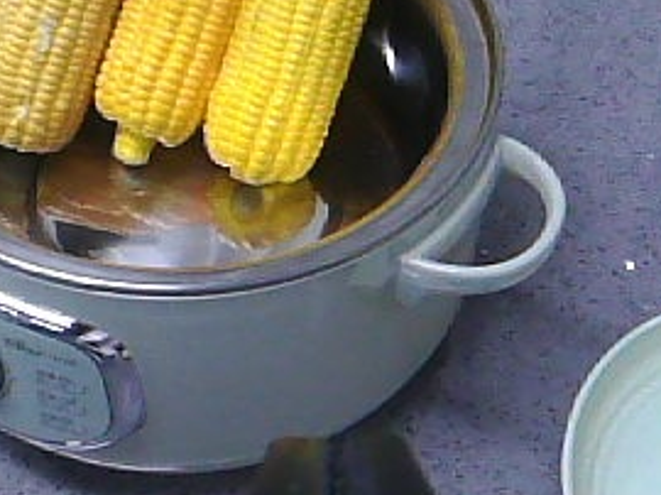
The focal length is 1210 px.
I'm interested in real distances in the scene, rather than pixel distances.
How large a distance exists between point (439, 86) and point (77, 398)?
18.0cm

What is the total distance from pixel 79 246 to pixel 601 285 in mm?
232

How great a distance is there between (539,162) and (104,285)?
15.8 centimetres

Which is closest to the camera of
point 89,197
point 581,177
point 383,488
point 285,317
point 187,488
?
point 383,488

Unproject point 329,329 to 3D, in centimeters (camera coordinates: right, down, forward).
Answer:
(0.0, 2.7, 40.2)

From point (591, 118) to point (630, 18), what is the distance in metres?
0.088

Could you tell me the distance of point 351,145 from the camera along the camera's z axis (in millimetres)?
526

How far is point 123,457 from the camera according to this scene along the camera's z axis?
432 millimetres

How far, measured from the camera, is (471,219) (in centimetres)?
41.8

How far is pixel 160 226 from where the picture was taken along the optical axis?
50.6cm

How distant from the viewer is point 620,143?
24.05 inches

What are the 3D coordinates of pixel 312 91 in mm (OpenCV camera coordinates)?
(-7, -60, 470)

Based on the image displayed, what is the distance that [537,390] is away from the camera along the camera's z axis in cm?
51.4

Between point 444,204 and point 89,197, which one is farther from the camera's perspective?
point 89,197

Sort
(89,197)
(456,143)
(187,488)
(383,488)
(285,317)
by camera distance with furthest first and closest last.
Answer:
(89,197) → (187,488) → (456,143) → (285,317) → (383,488)

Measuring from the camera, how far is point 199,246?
50.3 centimetres

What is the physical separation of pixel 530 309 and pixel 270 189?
130mm

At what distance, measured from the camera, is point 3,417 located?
1.378 feet

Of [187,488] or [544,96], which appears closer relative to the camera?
[187,488]

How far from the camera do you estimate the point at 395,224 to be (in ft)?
1.292

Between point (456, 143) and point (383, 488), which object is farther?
point (456, 143)

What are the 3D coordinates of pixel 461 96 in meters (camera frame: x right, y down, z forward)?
(0.047, -0.055, 0.438)

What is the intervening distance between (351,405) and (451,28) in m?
0.148
